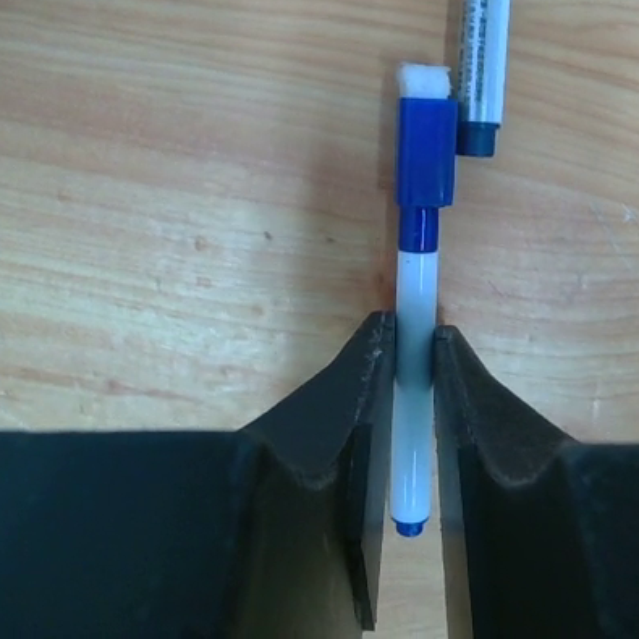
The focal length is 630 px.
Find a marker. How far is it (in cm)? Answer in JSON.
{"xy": [426, 146], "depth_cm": 12.8}
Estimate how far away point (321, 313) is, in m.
0.150
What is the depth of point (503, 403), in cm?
9.4
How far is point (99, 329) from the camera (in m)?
0.144
